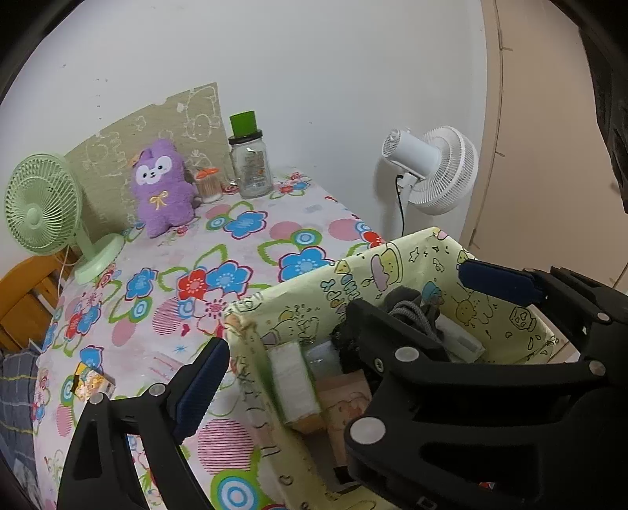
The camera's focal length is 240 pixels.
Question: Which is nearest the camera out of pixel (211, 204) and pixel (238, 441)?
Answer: Pixel (238, 441) is nearer.

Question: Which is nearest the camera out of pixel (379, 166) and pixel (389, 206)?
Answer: Pixel (379, 166) is nearer.

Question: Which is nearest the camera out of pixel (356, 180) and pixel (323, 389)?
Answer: Pixel (323, 389) is nearer.

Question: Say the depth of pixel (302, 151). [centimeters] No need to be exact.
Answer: That's 61 centimetres.

